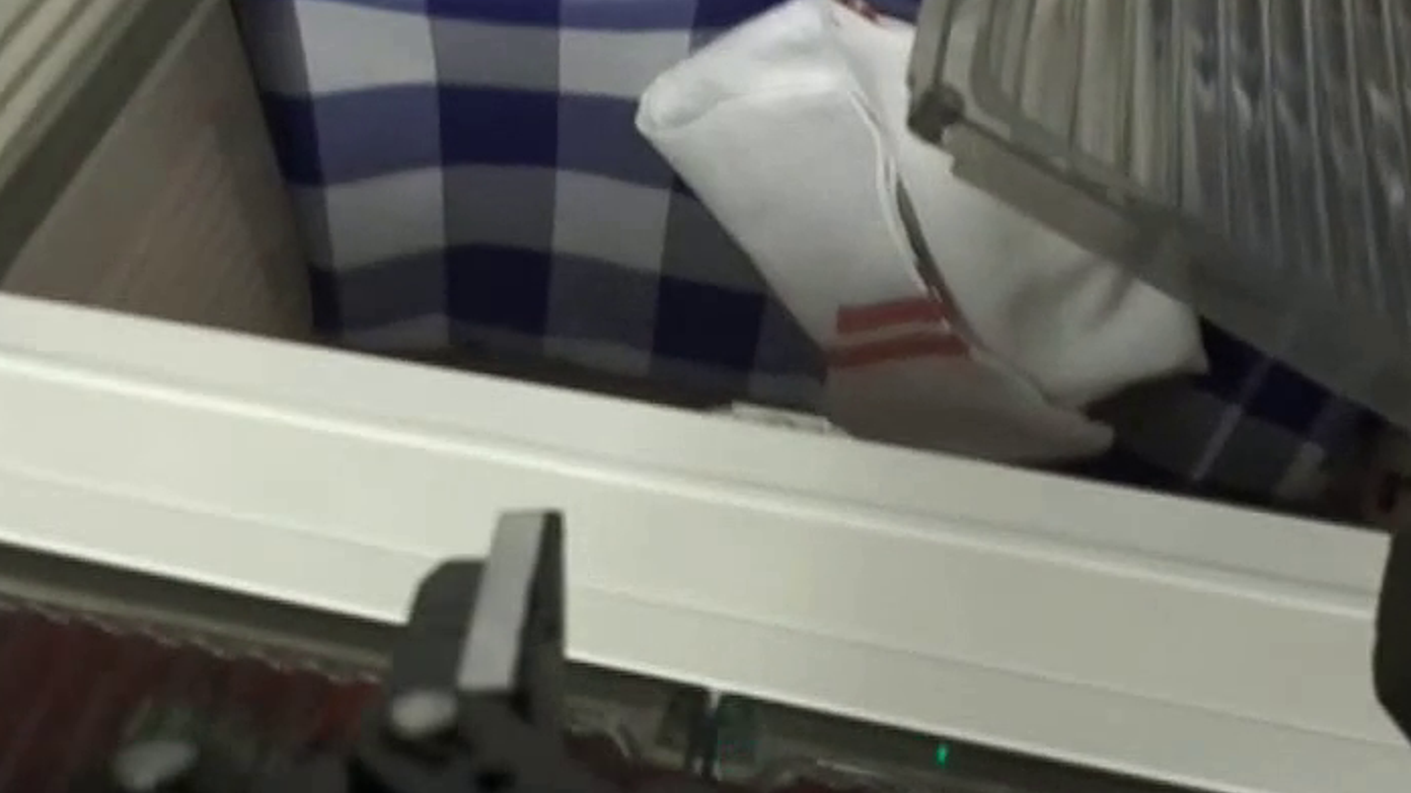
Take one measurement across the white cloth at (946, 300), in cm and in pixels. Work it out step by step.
Physical size ≈ 18.1 cm
Edge pixels: (700, 52), (1096, 451)
Size in the image = √((1096 − 700)² + (451 − 52)²) = 562 px
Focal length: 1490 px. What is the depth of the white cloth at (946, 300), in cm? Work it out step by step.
Depth = focal length × physical size ÷ size in the image = 1490 × 18.1 ÷ 562 = 48.0 cm
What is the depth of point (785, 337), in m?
0.58
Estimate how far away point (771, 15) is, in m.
0.46
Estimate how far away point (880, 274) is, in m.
0.47
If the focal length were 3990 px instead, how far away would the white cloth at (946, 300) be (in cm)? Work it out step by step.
Depth = focal length × physical size ÷ size in the image = 3990 × 18.1 ÷ 562 = 128.5 cm
